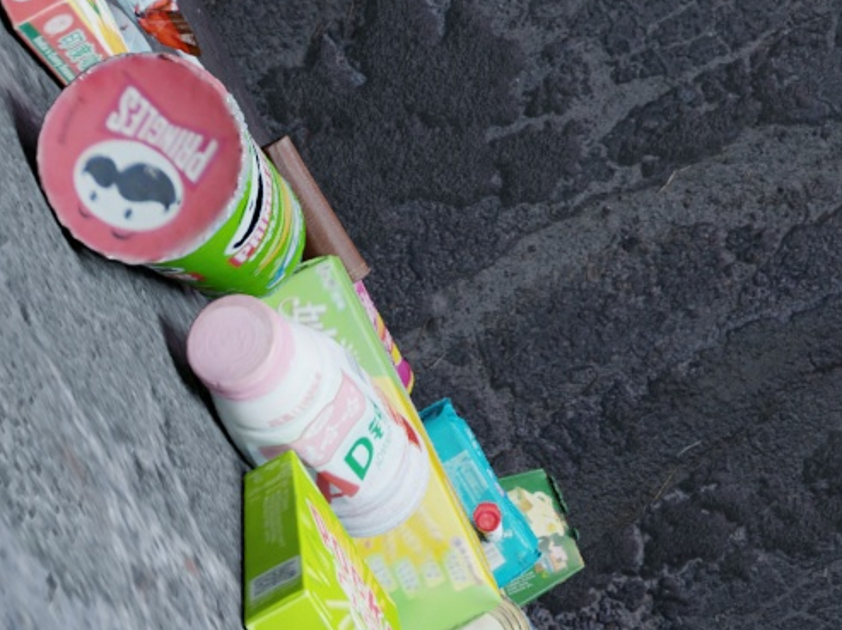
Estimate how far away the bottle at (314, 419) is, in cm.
70.1
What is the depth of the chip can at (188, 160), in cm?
64.0
